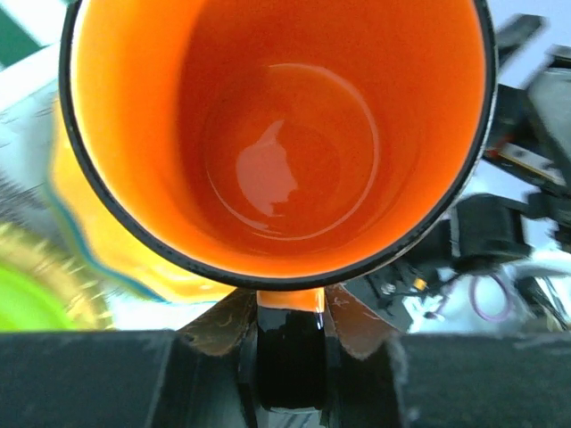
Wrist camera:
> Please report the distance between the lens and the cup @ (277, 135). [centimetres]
15.3 cm
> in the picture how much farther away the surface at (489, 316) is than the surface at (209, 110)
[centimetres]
41.7 cm
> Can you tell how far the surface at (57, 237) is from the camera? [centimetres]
26.0 cm
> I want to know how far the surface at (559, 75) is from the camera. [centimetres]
16.0 cm
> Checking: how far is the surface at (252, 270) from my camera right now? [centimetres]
7.8 cm
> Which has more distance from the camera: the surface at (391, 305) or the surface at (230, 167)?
the surface at (391, 305)
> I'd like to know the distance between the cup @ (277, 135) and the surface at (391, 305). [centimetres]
36.1 cm
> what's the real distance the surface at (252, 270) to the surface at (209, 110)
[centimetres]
8.8 cm
